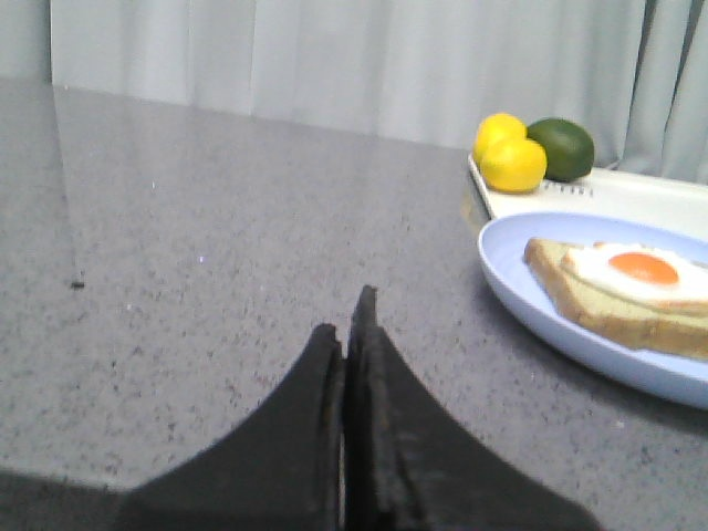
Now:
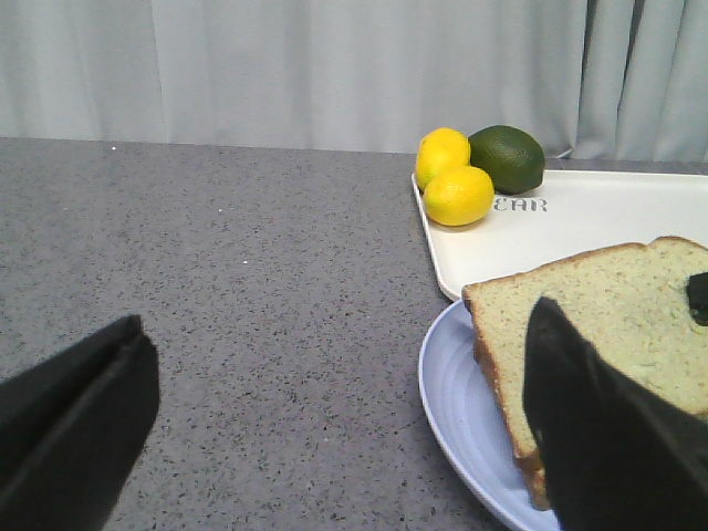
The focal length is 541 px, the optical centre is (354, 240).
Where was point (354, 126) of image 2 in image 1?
[417, 118]
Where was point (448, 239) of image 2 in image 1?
[502, 198]
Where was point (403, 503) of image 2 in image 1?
[458, 333]
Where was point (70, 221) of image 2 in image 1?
[166, 147]
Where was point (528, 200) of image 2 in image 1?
[576, 187]
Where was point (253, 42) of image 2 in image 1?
[339, 31]
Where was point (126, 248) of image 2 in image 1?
[215, 167]
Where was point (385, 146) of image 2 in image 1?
[443, 140]
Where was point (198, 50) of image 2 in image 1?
[290, 33]
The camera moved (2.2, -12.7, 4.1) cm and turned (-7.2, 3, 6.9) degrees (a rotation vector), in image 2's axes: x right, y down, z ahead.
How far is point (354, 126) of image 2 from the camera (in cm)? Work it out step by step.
Same point in image 1: (417, 118)
Lens distortion: small
Without the rotation = (417, 118) rotated by (7.2, -3, -6.9) degrees = (371, 40)
Disparity in y = 40 − 126 = -86 px
Pixels from centre = 40 − 240 = -200 px
Depth = (focal length × move down − pixels from centre × move ahead) / disparity = (541 × (-12.7) − (-200) × 4.1) / (-86) = (-6870.7 − (-820)) / (-86) = -6050.7 / (-86) = 70.4 cm
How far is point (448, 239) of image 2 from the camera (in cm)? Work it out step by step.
Same point in image 1: (502, 198)
Lens distortion: small
Without the rotation = (502, 198) rotated by (7.2, -3, -6.9) degrees = (464, 114)
Disparity in y = 114 − 239 = -125 px
Pixels from centre = 114 − 240 = -126 px
Depth = (focal length × move down − pixels from centre × move ahead) / disparity = (541 × (-12.7) − (-126) × 4.1) / (-125) = (-6870.7 − (-516.6)) / (-125) = -6354.1 / (-125) = 50.8 cm
